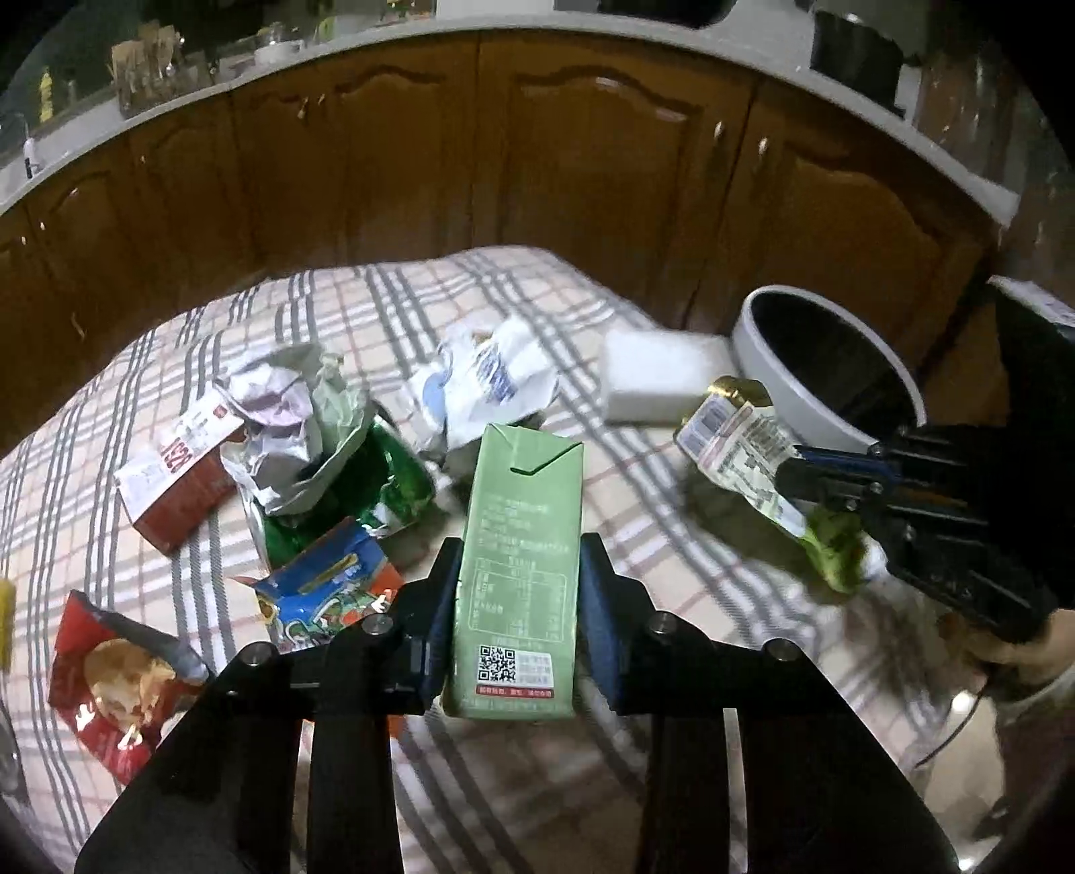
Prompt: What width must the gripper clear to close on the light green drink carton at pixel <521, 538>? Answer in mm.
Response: 31 mm.

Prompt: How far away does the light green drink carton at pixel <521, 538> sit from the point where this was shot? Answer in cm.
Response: 11.2 cm.

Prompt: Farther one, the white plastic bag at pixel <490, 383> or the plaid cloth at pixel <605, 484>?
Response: The plaid cloth.

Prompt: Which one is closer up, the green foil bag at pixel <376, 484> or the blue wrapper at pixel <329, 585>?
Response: The blue wrapper.

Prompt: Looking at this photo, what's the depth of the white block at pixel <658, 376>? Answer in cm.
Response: 20.8 cm.

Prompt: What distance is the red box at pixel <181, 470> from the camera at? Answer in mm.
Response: 150 mm.

